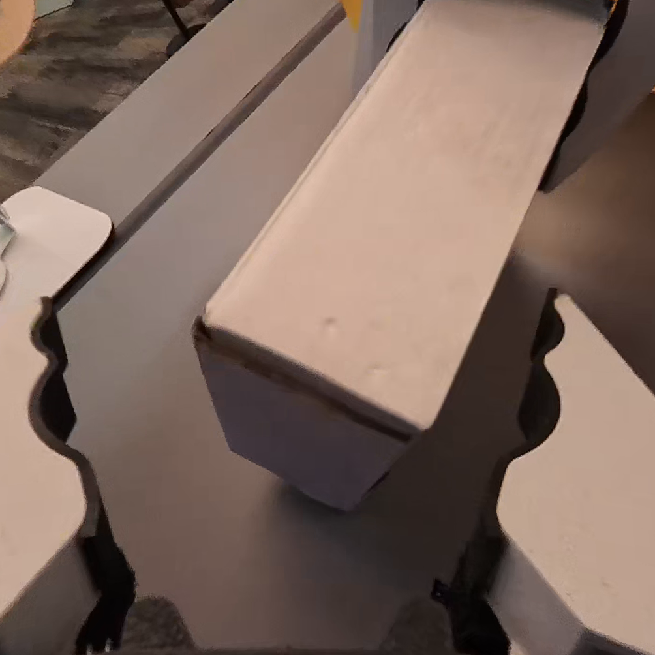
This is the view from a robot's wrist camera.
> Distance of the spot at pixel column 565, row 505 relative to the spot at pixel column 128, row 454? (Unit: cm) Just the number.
21.9
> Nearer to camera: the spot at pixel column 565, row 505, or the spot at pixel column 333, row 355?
spot at pixel column 565, row 505
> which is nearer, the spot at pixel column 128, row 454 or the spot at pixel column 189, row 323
spot at pixel column 128, row 454
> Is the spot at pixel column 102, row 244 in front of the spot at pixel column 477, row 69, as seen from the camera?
No
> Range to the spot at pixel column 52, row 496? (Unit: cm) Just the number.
7.2
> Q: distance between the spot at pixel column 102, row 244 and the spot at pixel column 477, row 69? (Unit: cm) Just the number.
28.9
